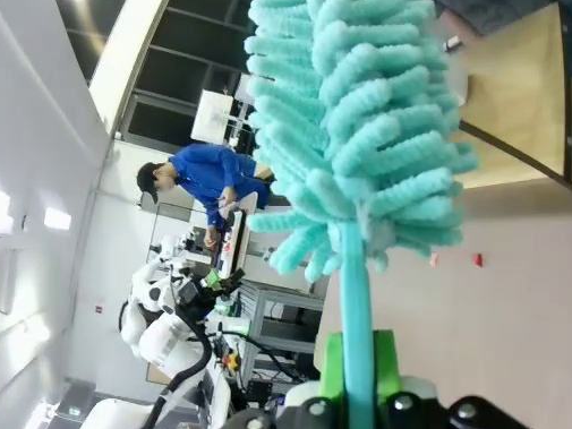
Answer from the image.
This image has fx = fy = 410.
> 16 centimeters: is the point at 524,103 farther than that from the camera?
Yes
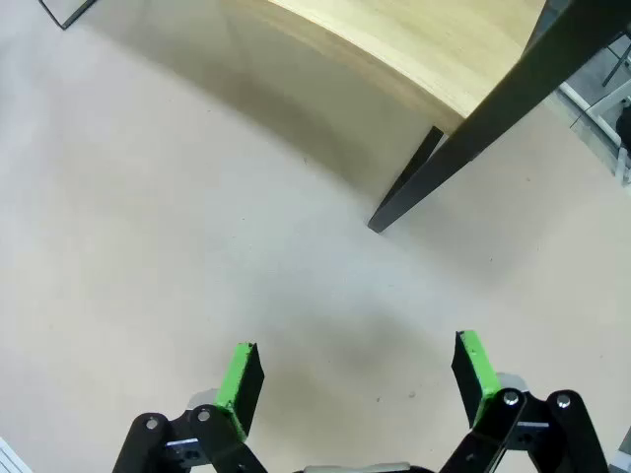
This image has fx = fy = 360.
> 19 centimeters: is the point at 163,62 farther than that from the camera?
Yes
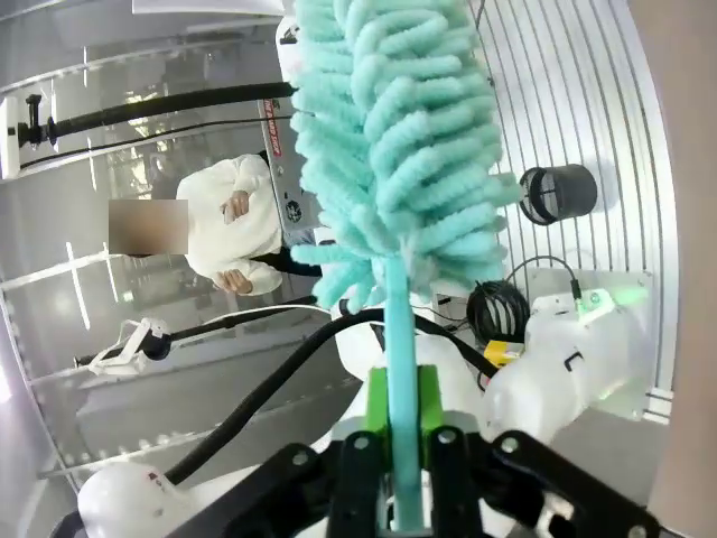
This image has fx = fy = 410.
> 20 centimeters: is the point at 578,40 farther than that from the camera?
Yes
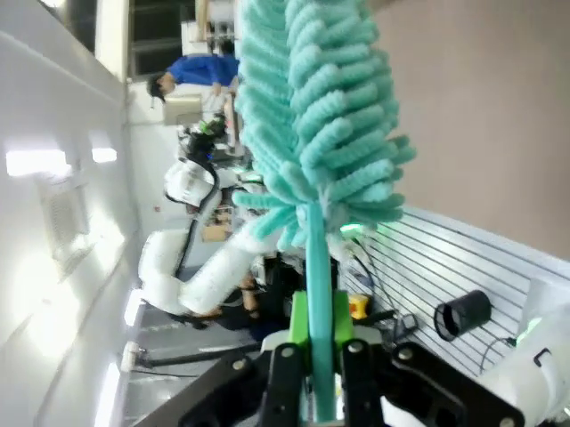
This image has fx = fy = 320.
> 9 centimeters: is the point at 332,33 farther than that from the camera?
Yes
